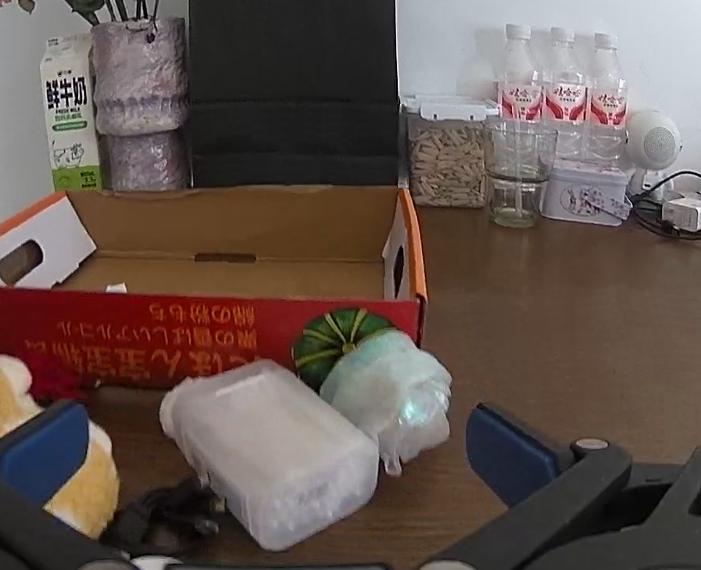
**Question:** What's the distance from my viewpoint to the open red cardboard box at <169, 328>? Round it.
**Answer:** Its depth is about 31 centimetres.

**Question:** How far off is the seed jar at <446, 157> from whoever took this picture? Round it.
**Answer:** Maybe 68 centimetres.

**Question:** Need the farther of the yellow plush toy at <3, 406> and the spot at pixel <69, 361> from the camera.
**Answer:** The spot at pixel <69, 361> is farther.

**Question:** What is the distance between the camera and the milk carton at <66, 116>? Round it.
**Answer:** About 70 centimetres from the camera.

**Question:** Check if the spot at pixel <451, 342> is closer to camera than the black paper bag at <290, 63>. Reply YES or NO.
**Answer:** YES.

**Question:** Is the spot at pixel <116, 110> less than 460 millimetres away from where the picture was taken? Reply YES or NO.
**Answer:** NO.

